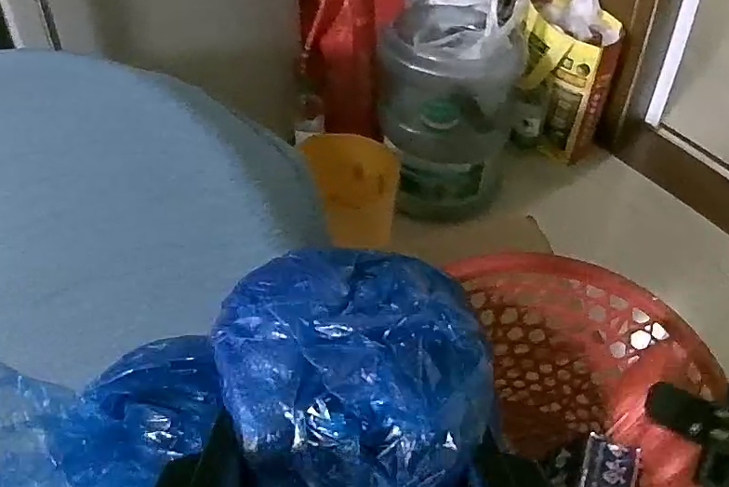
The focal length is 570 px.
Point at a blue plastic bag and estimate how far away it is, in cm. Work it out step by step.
Pixel: (353, 361)
Edges: (226, 405), (493, 405)
Apparent size = 493 − 226 = 267 px
True size ≈ 5.1 cm
Distance from the camera = focal length × true size / apparent size = 570 × 5.1 / 267 = 10.9 cm
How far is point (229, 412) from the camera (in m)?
0.106
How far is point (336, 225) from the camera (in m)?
0.899
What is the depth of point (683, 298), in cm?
98.7
